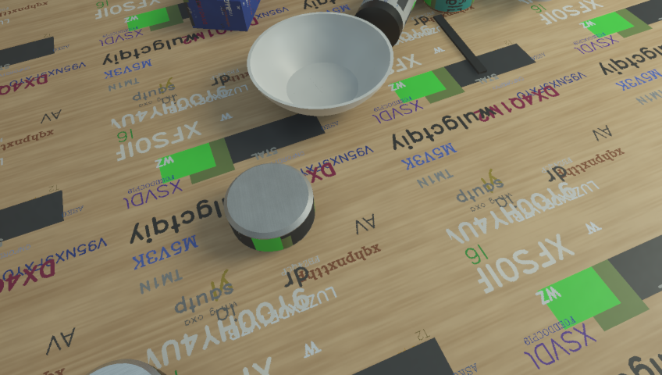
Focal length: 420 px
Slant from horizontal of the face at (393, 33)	90 degrees
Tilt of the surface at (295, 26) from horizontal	63 degrees
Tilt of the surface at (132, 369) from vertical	90 degrees
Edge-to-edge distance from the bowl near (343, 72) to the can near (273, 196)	0.062 meters
